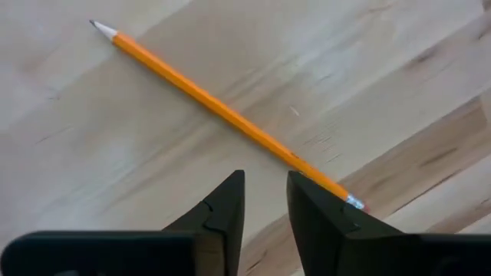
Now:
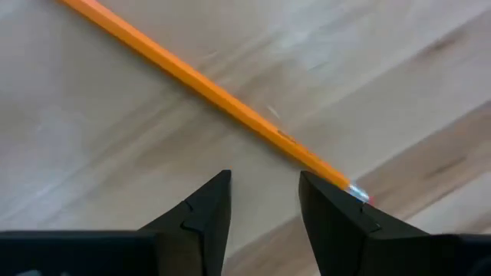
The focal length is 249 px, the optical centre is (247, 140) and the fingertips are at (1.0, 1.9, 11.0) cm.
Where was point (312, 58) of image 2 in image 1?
[322, 71]
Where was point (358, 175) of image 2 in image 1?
[362, 164]
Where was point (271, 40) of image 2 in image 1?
[291, 59]
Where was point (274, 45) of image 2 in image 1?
[293, 63]
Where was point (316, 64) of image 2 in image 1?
[324, 76]
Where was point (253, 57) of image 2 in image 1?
[278, 72]
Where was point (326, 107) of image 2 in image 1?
[333, 109]
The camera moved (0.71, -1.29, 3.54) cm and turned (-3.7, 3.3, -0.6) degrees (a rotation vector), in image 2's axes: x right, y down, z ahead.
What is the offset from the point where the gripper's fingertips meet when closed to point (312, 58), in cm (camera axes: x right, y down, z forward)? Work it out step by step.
In image 1: (322, 71)
Lens distortion: small
With the camera's turn undone = (322, 71) rotated by (3.7, -3.3, 0.6) degrees = (309, 55)
Disparity in x = 309 - 312 = -3 px, too small to triangulate
Depth by eye: about 10.8 cm
Right of the camera = (x - centre x) * depth / focal length = (312 - 247) * 10.8 / 249 = 2.8 cm
Down from the camera = (y - centre y) * depth / focal length = (58 - 140) * 10.8 / 249 = -3.6 cm
From the fingertips = (right, down, depth) - fingertips = (2.8, -3.6, 10.8) - (1.0, 1.9, 11.0) = (1.8, -5.5, -0.2) cm
Between the fingers? no
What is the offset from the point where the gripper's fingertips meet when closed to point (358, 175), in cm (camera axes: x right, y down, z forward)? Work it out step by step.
In image 1: (362, 164)
Lens distortion: small
With the camera's turn undone = (362, 164) rotated by (3.7, -3.3, 0.6) degrees = (344, 149)
Disparity in y = 149 - 175 = -26 px
Pixels from centre = 149 - 140 = 9 px
Depth = (focal length * move down - pixels from centre * move ahead) / disparity = (249 * (-1.29) - 9 * 3.54) / (-26) = (-321.21 - 31.86) / (-26) = -353.07 / (-26) = 13.6 cm
Right of the camera = (x - centre x) * depth / focal length = (358 - 247) * 13.6 / 249 = 6.1 cm
Down from the camera = (y - centre y) * depth / focal length = (175 - 140) * 13.6 / 249 = 1.9 cm
From the fingertips = (right, down, depth) - fingertips = (6.1, 1.9, 13.6) - (1.0, 1.9, 11.0) = (5.1, 0.0, 2.6) cm
Between the fingers? no
